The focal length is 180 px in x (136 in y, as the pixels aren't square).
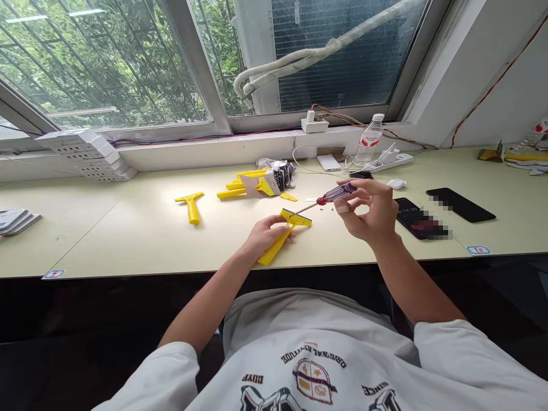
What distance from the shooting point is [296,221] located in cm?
47.3

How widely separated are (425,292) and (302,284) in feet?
1.075

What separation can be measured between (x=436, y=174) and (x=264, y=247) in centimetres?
66.8

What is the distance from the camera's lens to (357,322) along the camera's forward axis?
1.229ft

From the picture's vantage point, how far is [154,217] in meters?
0.596

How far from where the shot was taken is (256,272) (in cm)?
59.5

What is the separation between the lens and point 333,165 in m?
0.711

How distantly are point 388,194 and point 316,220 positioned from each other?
293mm

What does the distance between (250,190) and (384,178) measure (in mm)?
469

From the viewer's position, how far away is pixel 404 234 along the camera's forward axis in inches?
17.15

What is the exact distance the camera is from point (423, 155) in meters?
0.733

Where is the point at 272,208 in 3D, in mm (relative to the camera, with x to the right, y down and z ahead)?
(-4, 13, 566)

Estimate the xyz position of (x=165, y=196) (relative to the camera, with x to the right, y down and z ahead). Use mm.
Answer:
(-404, -45, 680)

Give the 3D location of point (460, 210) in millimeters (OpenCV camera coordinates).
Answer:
(514, 18, 492)

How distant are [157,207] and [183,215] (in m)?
0.119

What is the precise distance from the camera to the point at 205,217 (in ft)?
1.875

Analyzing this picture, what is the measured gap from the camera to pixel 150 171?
857 mm

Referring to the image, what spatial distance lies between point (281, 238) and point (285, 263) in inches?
2.98
